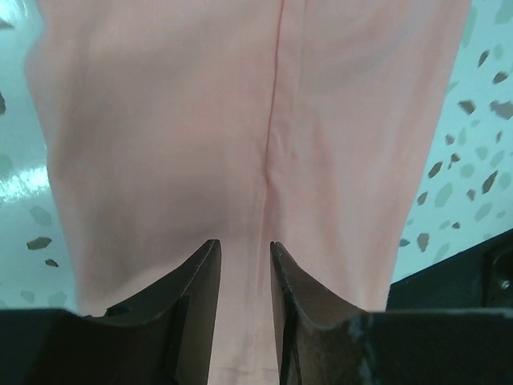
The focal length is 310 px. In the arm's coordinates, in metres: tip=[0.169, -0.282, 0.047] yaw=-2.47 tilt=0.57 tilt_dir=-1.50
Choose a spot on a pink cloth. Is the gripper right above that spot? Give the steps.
Pink cloth: at (248, 123)
Going straight down, the gripper lands at: (226, 217)
Gap right in the image ≈ 0.014 m
Gap up in the image ≈ 0.051 m
Image right, in the arm's axes = (cos(yaw), sin(yaw)) = (cos(-2.47), sin(-2.47)) = (-0.783, -0.622)
Image up, in the arm's axes = (-sin(yaw), cos(yaw)) = (0.622, -0.783)
Move = gap right × image right + gap up × image up = 0.014 × (-0.783, -0.622) + 0.051 × (0.622, -0.783) = (0.021, -0.049) m
New position = tip + move = (0.169, -0.282) + (0.021, -0.049) = (0.190, -0.331) m
Distance to move = √(0.021² + (-0.049)²) = 0.053 m
Lined up (within 0.02 m)? 0.053 ≥ 0.02, so no
